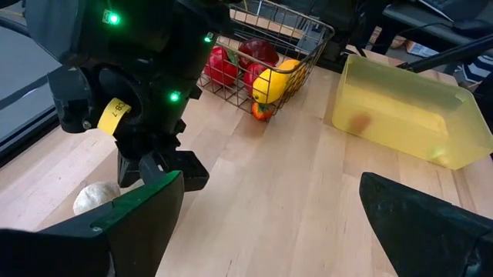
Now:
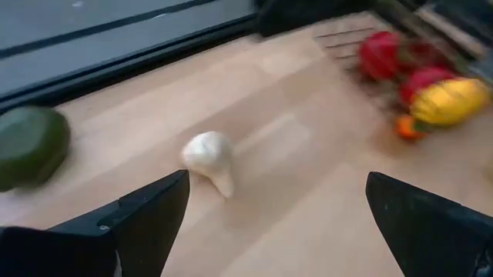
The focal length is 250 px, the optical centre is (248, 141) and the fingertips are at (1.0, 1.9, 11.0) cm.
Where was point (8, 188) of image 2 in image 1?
out of view
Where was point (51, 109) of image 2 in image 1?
out of view
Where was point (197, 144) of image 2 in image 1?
[82, 197]
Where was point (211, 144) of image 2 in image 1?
[94, 192]
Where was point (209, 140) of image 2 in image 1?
[92, 190]
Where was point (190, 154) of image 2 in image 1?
[77, 207]
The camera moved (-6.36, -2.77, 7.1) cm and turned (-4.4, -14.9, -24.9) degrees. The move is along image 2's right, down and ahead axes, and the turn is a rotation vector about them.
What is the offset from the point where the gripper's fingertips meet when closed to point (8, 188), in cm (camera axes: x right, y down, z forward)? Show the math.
Match in image 1: out of view, so can't triangulate
Depth ~ 19.5 cm
Right of the camera ~ -19.0 cm
Down from the camera ~ 3.7 cm
From the fingertips = (right, down, depth) - fingertips = (-19.0, 3.7, 19.5) - (1.0, 1.9, 11.0) = (-20.0, 1.8, 8.5) cm
Between the fingers? no
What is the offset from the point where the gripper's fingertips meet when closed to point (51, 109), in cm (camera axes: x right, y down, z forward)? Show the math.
Match in image 1: out of view, so can't triangulate
Depth ~ 21.9 cm
Right of the camera ~ -17.5 cm
Down from the camera ~ -2.8 cm
From the fingertips = (right, down, depth) - fingertips = (-17.5, -2.8, 21.9) - (1.0, 1.9, 11.0) = (-18.5, -4.7, 10.9) cm
Between the fingers? no
